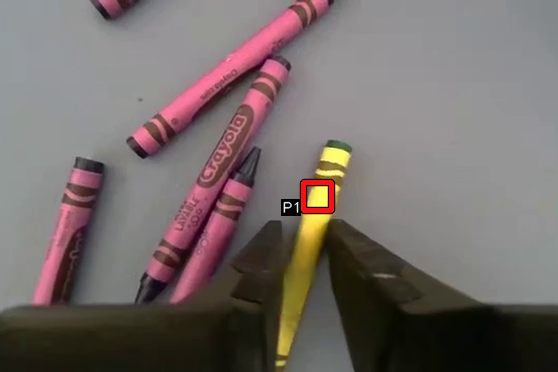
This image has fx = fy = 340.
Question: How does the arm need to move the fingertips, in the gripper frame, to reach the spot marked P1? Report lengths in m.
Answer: 0.003 m right, 0.016 m up, 0.000 m back.

